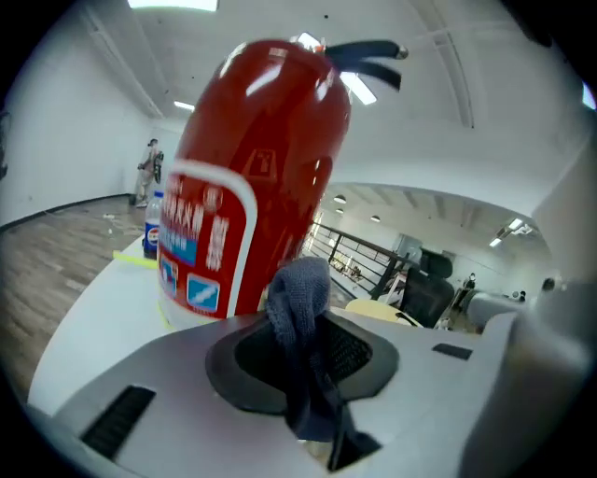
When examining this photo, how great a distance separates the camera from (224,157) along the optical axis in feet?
0.19

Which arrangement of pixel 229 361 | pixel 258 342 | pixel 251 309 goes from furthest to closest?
pixel 251 309
pixel 258 342
pixel 229 361

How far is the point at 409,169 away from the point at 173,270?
294.0cm

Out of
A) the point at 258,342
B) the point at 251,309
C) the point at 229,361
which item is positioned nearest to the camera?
the point at 229,361

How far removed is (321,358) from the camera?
0.07 meters

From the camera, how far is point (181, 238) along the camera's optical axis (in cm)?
6.2

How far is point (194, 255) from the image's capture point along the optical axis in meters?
0.06

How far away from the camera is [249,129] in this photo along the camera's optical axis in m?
0.06

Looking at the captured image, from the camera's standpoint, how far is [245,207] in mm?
64

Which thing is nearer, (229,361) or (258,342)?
(229,361)

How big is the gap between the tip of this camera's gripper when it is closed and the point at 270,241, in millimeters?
67

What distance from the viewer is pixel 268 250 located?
7.6cm

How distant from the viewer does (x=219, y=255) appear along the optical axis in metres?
0.07

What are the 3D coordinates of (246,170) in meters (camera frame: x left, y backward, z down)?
(0.025, -0.060, -0.032)

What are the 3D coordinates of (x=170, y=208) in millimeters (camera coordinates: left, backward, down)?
(70, -59, -16)

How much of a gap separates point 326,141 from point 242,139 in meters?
0.05

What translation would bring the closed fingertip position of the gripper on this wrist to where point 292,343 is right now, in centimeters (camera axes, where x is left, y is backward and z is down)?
(1.2, 4.4, 0.3)

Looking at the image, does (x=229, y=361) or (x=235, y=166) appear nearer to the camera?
(x=229, y=361)

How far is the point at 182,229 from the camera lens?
0.06m

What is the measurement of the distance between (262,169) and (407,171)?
288.3cm

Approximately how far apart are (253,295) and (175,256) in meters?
0.05

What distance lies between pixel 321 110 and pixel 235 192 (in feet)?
0.21

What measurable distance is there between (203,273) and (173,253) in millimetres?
21

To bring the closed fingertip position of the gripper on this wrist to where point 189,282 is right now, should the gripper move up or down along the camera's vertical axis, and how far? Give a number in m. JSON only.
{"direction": "up", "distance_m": 0.028}

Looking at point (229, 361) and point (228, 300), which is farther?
point (228, 300)

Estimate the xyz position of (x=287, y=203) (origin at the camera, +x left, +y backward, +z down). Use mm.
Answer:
(6, -75, -19)
